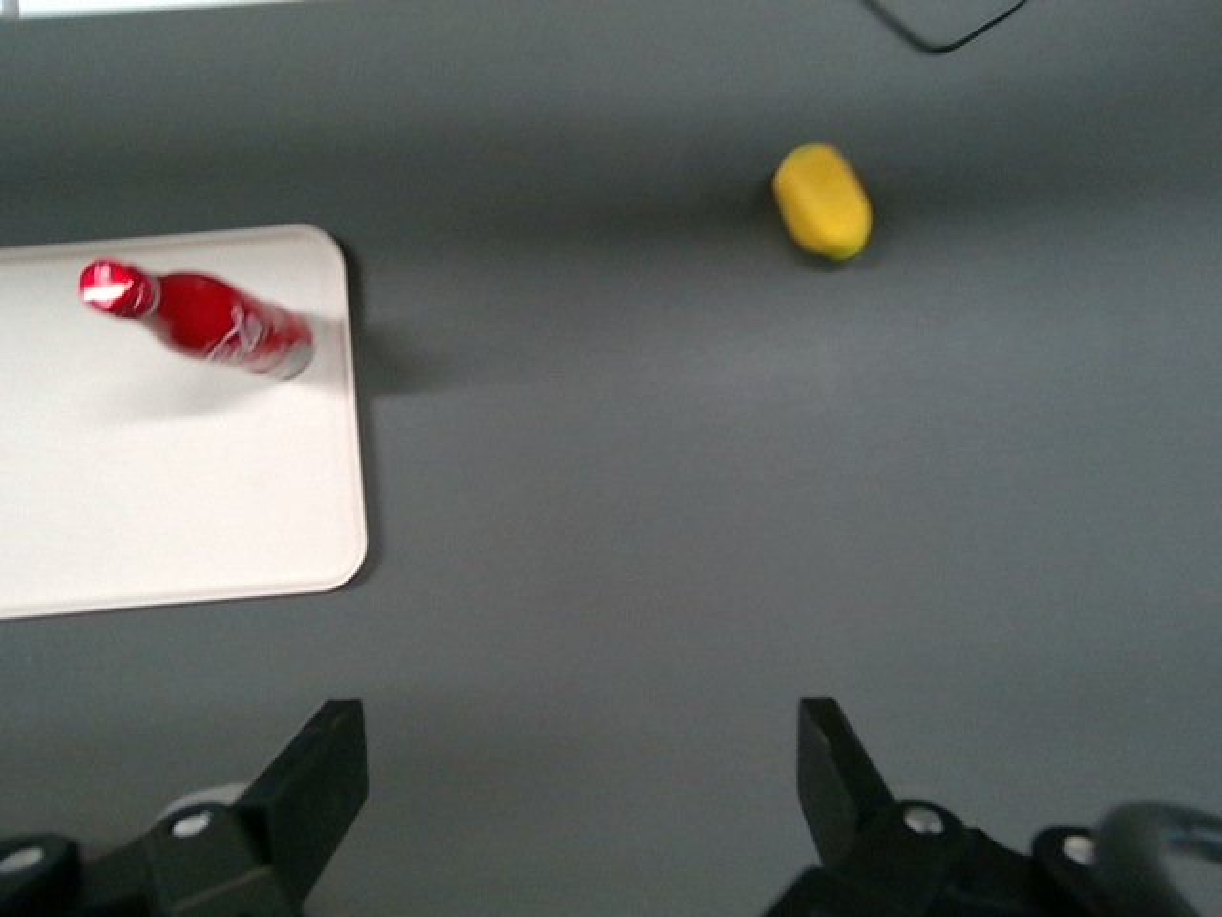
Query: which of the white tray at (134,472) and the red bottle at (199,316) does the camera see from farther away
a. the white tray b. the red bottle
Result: a
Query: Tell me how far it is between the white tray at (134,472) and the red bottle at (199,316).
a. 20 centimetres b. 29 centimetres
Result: a
